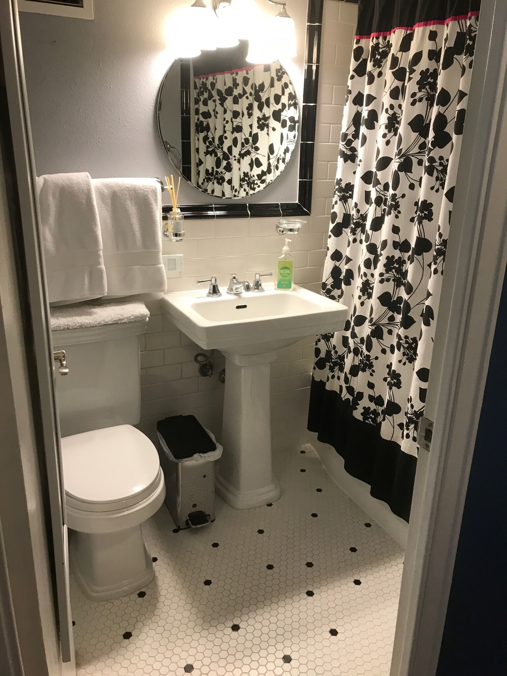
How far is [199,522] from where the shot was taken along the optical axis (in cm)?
217

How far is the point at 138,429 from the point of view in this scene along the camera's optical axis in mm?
2271

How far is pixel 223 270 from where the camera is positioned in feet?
7.68

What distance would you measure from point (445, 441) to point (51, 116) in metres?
1.70

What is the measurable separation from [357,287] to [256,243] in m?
0.51

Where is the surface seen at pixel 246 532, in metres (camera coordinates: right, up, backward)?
(-0.03, -0.82, -2.21)

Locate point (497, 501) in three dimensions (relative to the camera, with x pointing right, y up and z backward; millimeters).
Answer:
(490, -329, -1056)

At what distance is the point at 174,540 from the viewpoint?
7.09ft

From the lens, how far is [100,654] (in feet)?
5.49

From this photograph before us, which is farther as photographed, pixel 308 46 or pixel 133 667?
pixel 308 46

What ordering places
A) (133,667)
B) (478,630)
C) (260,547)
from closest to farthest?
(478,630)
(133,667)
(260,547)

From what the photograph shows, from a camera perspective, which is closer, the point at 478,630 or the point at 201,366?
the point at 478,630

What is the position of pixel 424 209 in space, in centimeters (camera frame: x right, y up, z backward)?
(57, 43, -177)

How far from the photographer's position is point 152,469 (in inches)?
71.1

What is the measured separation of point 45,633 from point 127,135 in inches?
66.5

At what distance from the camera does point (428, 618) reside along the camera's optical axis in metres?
1.16

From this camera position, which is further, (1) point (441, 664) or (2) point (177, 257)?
(2) point (177, 257)

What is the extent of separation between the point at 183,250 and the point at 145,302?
272 millimetres

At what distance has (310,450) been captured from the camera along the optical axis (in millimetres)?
2814

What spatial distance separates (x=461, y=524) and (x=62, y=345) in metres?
1.42

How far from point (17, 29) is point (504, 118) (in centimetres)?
84

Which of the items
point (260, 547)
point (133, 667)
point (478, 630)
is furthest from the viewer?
point (260, 547)

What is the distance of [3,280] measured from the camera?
76 centimetres
